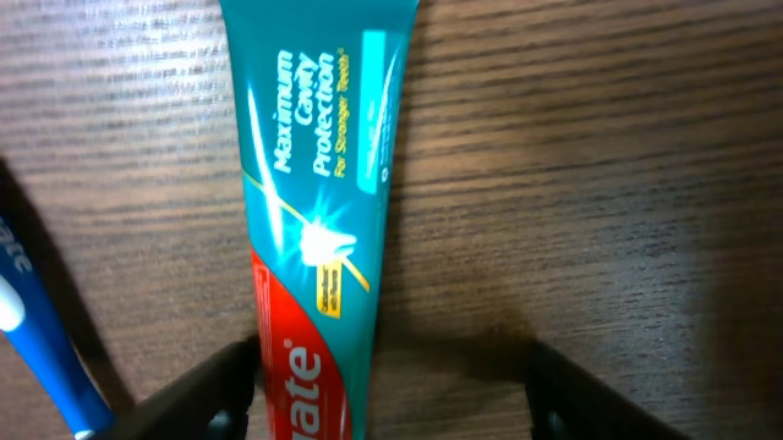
**Question:** Align with the blue handle: left or right?
A: left
B: right
**Answer:** A

**Question:** Align with the toothpaste tube at pixel x=319, y=49: left or right?
A: right
B: left
**Answer:** B

**Question:** I'd like the distance from the camera to the blue handle.
A: 8.8 centimeters
B: 18.6 centimeters
**Answer:** A

